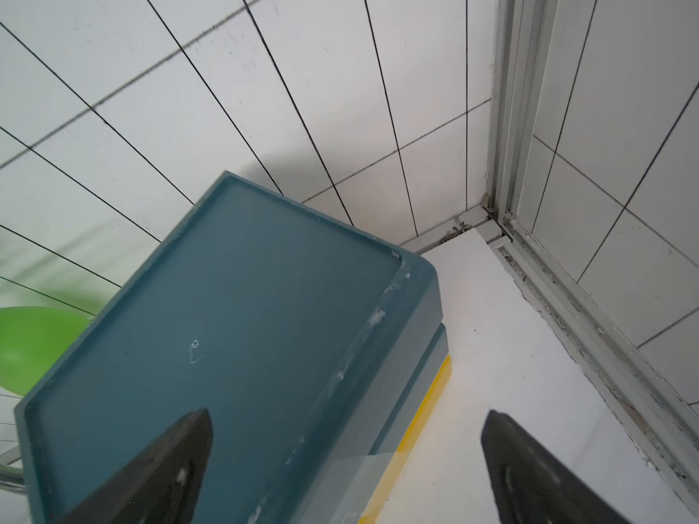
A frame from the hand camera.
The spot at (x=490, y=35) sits 25.7cm from the camera.
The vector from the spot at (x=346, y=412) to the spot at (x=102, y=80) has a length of 25.9cm.
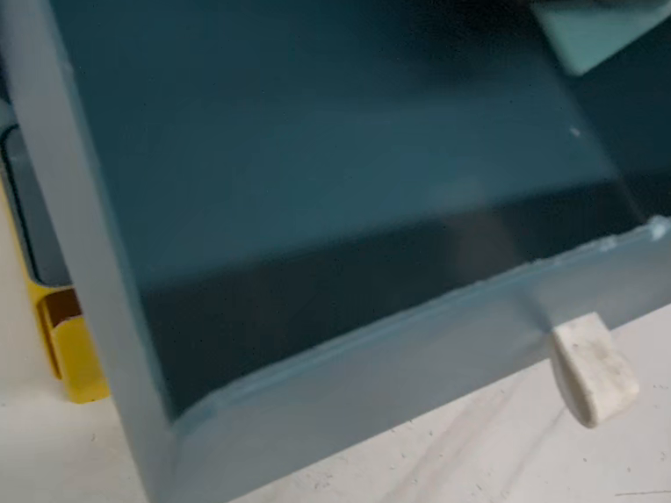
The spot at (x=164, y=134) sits 14.6cm from the camera.
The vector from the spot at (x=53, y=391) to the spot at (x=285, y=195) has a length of 17.0cm.
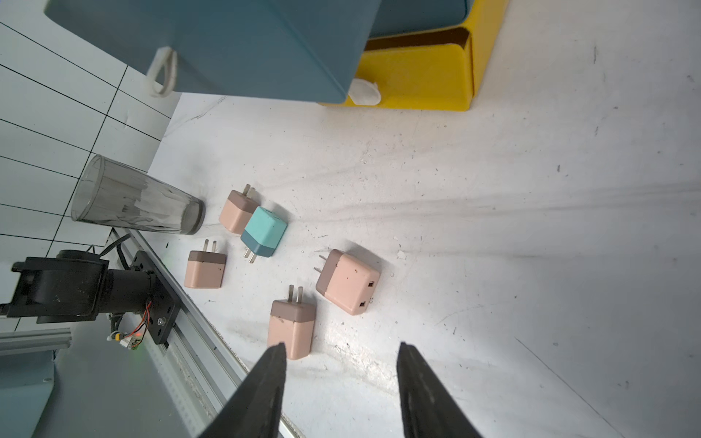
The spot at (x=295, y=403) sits 24.3cm from the camera.
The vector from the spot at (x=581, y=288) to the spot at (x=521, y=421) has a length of 8.8cm.
